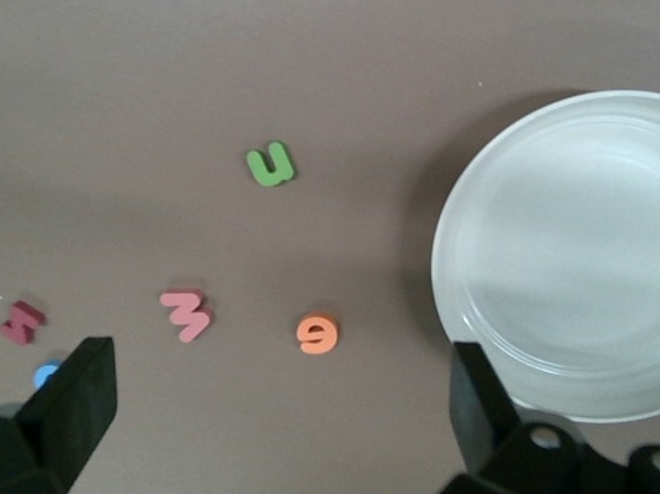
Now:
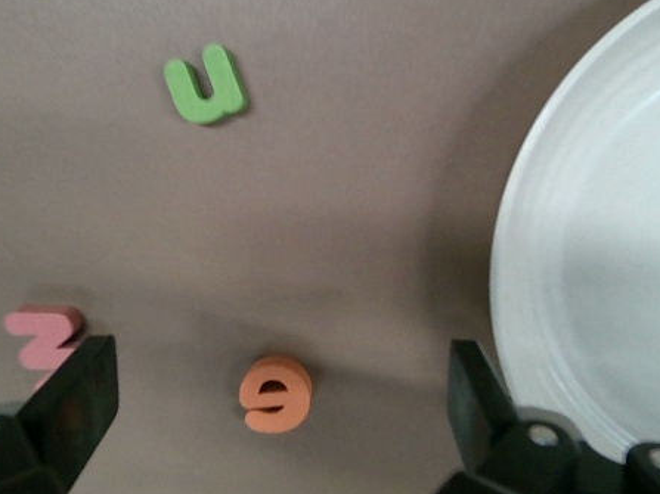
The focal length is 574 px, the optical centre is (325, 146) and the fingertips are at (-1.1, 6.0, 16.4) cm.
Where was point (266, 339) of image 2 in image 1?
[312, 301]
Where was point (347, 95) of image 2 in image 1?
[352, 168]
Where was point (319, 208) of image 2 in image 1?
[337, 233]
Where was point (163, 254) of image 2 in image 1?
[249, 257]
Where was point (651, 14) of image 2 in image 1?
[522, 125]
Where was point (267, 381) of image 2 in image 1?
[312, 325]
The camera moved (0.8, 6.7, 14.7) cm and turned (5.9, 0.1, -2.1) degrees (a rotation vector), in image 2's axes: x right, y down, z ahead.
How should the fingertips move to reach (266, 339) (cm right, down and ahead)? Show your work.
Same point in image 1: (312, 301)
Lens distortion: small
Corrected for the turn = (312, 301) rotated by (-5.9, -0.1, 2.1) degrees = (304, 366)
Parallax in x = 304 - 266 = 38 px
Pixels from centre = 304 - 325 = -21 px
Depth = (focal length * move right - pixels from centre * move ahead) / parallax = (574 * 0.8 - (-21) * 14.7) / 38 = (459.2 - (-308.7)) / 38 = 767.9 / 38 = 20.2 cm
Right of the camera = (x - centre x) * depth / focal length = (266 - 325) * 20.2 / 574 = -2.1 cm
Down from the camera = (y - centre y) * depth / focal length = (339 - 146) * 20.2 / 574 = 6.8 cm
From the fingertips = (right, down, depth) - fingertips = (-2.1, 6.8, 20.2) - (-1.1, 6.0, 16.4) = (-1.0, 0.8, 3.8) cm
Between the fingers? no
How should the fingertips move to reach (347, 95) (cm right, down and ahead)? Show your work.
Same point in image 1: (352, 168)
Lens distortion: small
Corrected for the turn = (352, 168) rotated by (-5.9, -0.1, 2.1) degrees = (349, 229)
Parallax in y = 229 - 95 = 134 px
Pixels from centre = 229 - 146 = 83 px
Depth = (focal length * move down - pixels from centre * move ahead) / parallax = (574 * 6.7 - 83 * 14.7) / 134 = (3845.8 - 1220.1) / 134 = 2625.7 / 134 = 19.6 cm
Right of the camera = (x - centre x) * depth / focal length = (347 - 325) * 19.6 / 574 = 0.8 cm
Down from the camera = (y - centre y) * depth / focal length = (95 - 146) * 19.6 / 574 = -1.7 cm
From the fingertips = (right, down, depth) - fingertips = (0.8, -1.7, 19.6) - (-1.1, 6.0, 16.4) = (1.9, -7.7, 3.2) cm
Between the fingers? no
